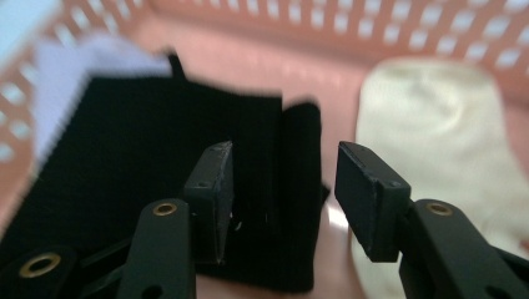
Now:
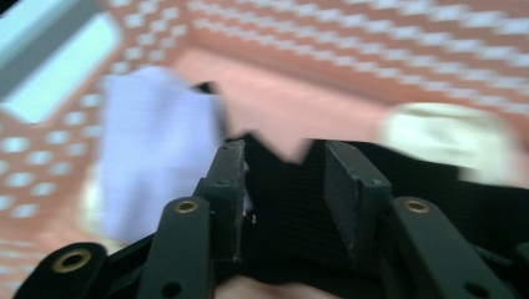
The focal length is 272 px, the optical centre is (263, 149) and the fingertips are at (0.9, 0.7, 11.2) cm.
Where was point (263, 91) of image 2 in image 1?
[232, 55]
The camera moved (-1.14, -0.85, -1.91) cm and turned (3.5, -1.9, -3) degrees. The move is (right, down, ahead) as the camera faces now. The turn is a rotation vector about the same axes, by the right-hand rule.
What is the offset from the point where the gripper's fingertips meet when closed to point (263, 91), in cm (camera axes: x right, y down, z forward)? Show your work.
In image 1: (232, 55)
Lens distortion: small
With the camera's turn undone = (232, 55) rotated by (-3.5, 1.9, 3) degrees = (246, 72)
Parallax in y = 72 - 91 = -19 px
Pixels from centre = 72 - 149 = -77 px
Depth = (focal length * move down - pixels from centre * move ahead) / parallax = (272 * (-0.85) - (-77) * (-1.91)) / (-19) = (-231.2 - 147.07) / (-19) = -378.27 / (-19) = 19.9 cm
Right of the camera = (x - centre x) * depth / focal length = (263 - 263) * 19.9 / 272 = 0.0 cm
Down from the camera = (y - centre y) * depth / focal length = (91 - 149) * 19.9 / 272 = -4.2 cm
Offset = (right, down, depth) - fingertips = (0.0, -4.2, 19.9) - (0.9, 0.7, 11.2) = (-0.9, -4.9, 8.7) cm
Between the fingers? no
